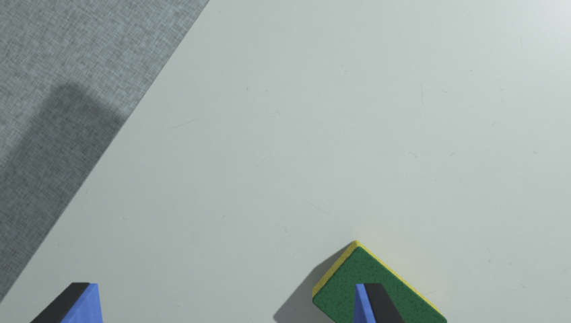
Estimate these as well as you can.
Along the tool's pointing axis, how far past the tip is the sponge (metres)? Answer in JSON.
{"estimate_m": 0.248}

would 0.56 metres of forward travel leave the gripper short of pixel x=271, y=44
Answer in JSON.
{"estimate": false}

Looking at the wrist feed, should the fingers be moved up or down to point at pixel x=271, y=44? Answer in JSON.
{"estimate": "up"}

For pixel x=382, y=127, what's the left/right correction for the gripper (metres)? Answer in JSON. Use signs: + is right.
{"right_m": 0.114}

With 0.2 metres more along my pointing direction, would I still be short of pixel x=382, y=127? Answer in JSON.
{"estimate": true}

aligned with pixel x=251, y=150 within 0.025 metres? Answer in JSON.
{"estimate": false}

